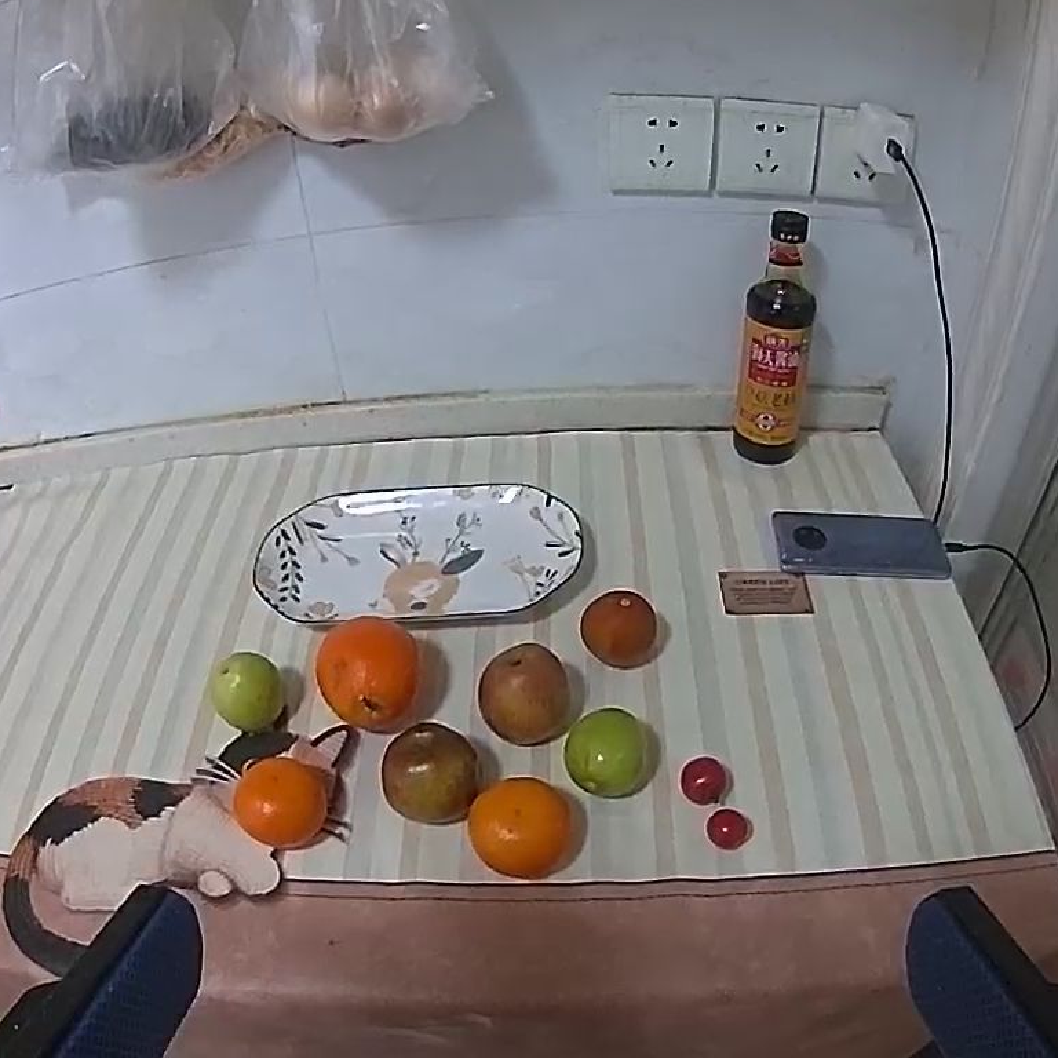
If the sauce bottle @ column 777, row 307 were slid sideways to the farther side edge of the photo, which edge would it reach, right or left?
left
What sign is the blue phone's horizontal offset from centre if rightward counts as positive, positive or negative?
positive
